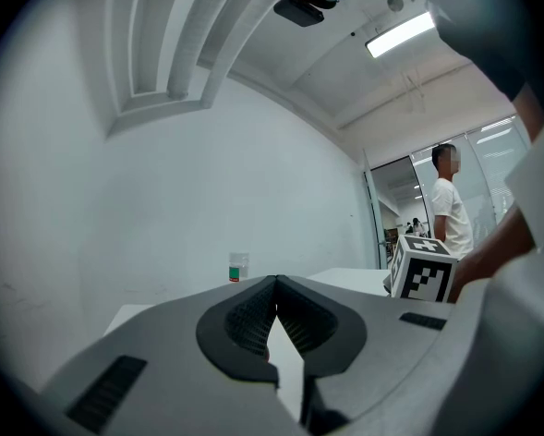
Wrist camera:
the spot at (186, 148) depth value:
642 millimetres
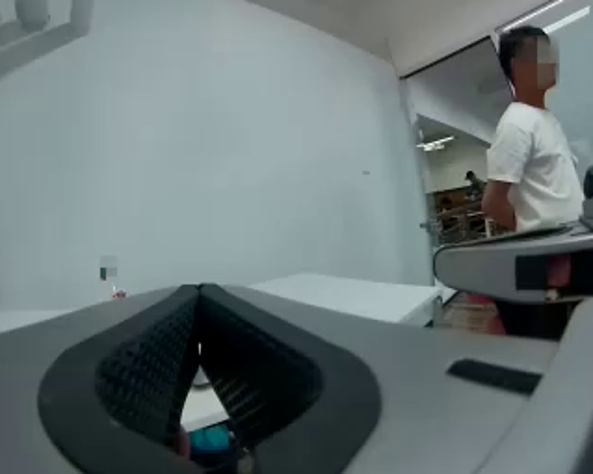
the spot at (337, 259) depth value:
1726 millimetres
